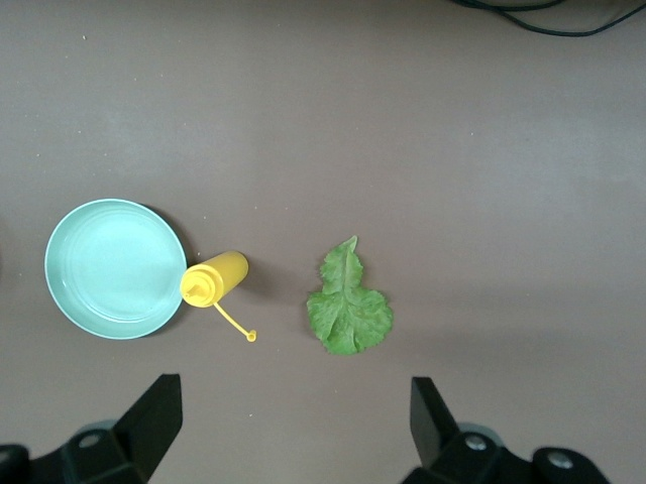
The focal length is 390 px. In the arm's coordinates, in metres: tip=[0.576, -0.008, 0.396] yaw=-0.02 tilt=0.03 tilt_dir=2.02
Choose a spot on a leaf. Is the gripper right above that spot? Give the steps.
Leaf: pixel (350, 315)
Going straight down, the gripper lands at: (319, 261)
Error right in the picture ≈ 0.044 m
Error up in the picture ≈ -0.076 m
Picture right, in the arm's axes = (cos(yaw), sin(yaw)) = (cos(-0.02), sin(-0.02)) = (1.000, -0.020)
Picture up, in the arm's axes = (-sin(yaw), cos(yaw)) = (0.020, 1.000)
Move = error right × picture right + error up × picture up = 0.044 × (1.000, -0.020) + (-0.076) × (0.020, 1.000) = (0.042, -0.077) m
Target = tip + move = (0.576, -0.008) + (0.042, -0.077) = (0.618, -0.085) m
Length of the move = √(0.042² + (-0.077)²) = 0.088 m
Lined up (within 0.02 m)? 0.088 ≥ 0.02, so no
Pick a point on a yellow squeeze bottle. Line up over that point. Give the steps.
Yellow squeeze bottle: pixel (207, 281)
Going straight down, the gripper lands at: (319, 261)
Error right in the picture ≈ -0.115 m
Error up in the picture ≈ -0.001 m
Picture right, in the arm's axes = (cos(yaw), sin(yaw)) = (cos(-0.02), sin(-0.02)) = (1.000, -0.020)
Picture up, in the arm's axes = (-sin(yaw), cos(yaw)) = (0.020, 1.000)
Move = error right × picture right + error up × picture up = -0.115 × (1.000, -0.020) + (-0.001) × (0.020, 1.000) = (-0.115, 0.001) m
Target = tip + move = (0.576, -0.008) + (-0.115, 0.001) = (0.461, -0.007) m
Length of the move = √((-0.115)² + 0.001²) = 0.115 m
Lined up to begin with (within 0.02 m)? 0.115 ≥ 0.02, so no
